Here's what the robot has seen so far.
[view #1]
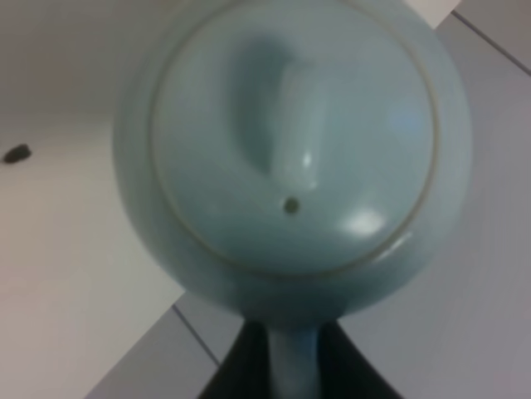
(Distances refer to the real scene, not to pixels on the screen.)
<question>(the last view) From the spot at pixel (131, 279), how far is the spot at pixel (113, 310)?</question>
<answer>3.5cm</answer>
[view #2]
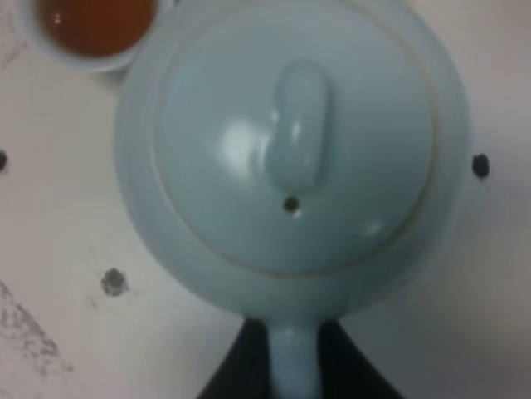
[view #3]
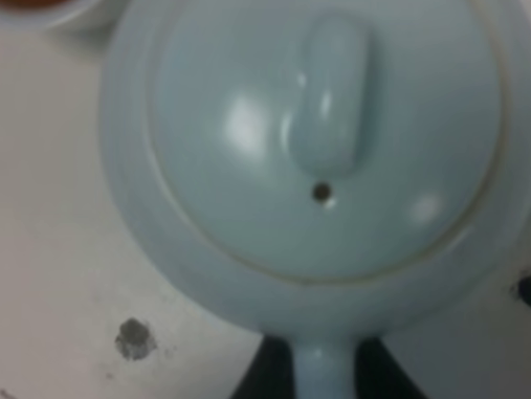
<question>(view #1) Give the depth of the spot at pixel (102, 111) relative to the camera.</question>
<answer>20.8cm</answer>
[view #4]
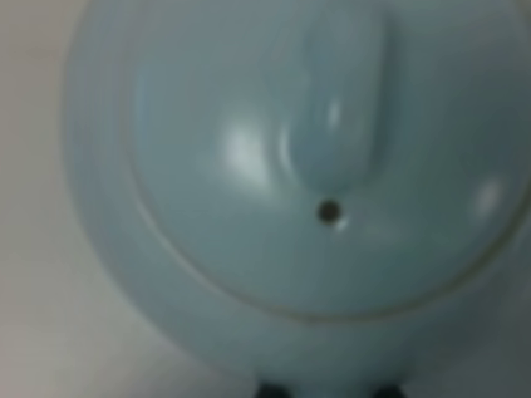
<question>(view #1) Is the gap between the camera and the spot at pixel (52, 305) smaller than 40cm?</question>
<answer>yes</answer>
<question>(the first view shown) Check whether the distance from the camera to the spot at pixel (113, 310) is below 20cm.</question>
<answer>no</answer>
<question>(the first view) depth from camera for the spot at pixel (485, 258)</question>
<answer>50.1cm</answer>
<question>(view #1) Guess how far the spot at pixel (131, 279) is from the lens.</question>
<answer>33.1cm</answer>
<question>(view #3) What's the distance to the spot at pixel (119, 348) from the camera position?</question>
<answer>18.4cm</answer>
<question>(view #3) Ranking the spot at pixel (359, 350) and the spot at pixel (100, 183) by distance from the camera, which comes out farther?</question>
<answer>the spot at pixel (100, 183)</answer>
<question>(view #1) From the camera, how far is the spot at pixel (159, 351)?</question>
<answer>50.5cm</answer>
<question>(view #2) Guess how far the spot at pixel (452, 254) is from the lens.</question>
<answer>22.1cm</answer>
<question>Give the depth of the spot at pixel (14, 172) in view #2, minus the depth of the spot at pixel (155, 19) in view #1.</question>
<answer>3.3cm</answer>
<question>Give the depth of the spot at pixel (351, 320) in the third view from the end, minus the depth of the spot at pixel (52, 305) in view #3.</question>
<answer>2.9cm</answer>
